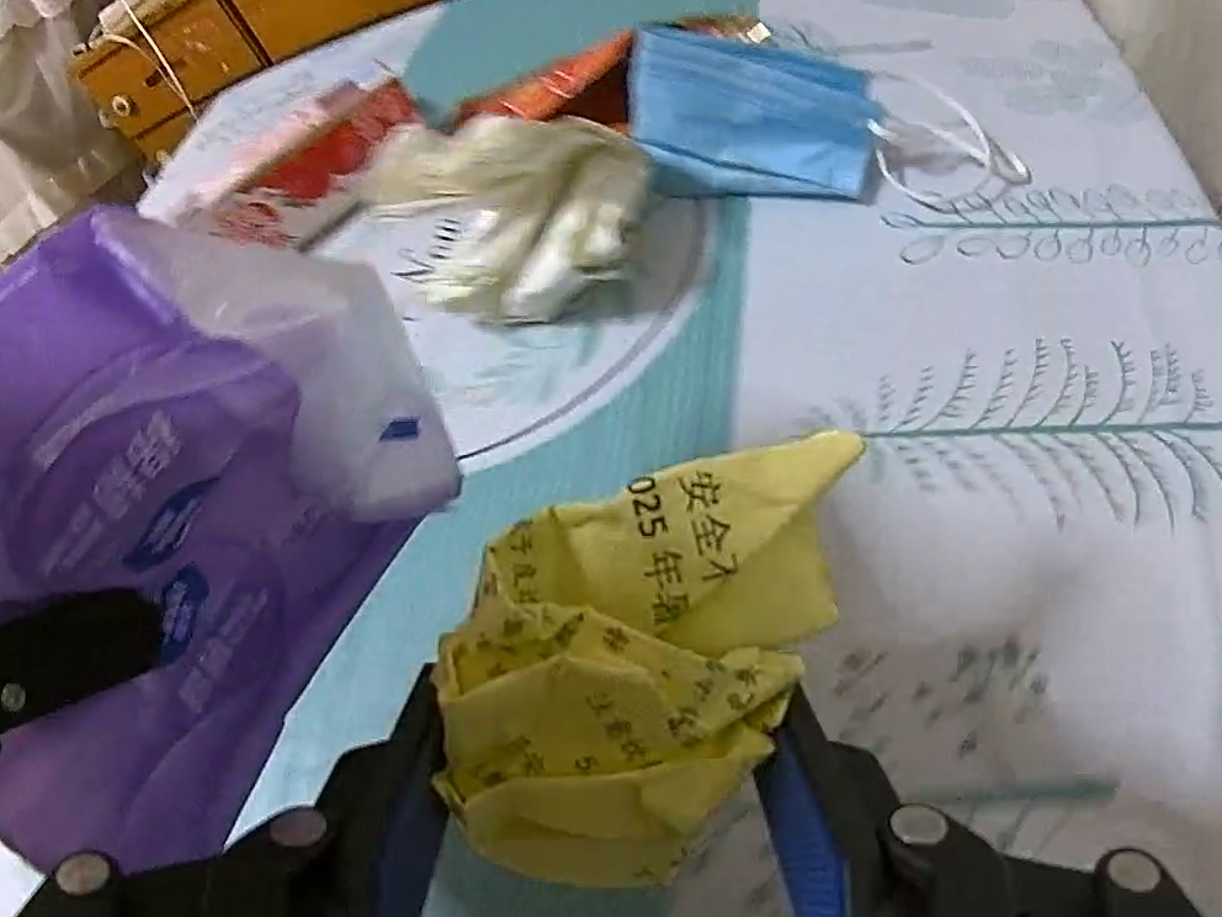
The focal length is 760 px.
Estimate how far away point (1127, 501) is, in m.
0.167
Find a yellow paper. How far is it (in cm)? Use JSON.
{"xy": [612, 679], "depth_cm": 9.6}
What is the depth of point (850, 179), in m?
0.242
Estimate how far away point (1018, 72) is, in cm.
25.9
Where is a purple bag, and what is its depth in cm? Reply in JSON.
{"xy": [208, 423], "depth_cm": 11.4}
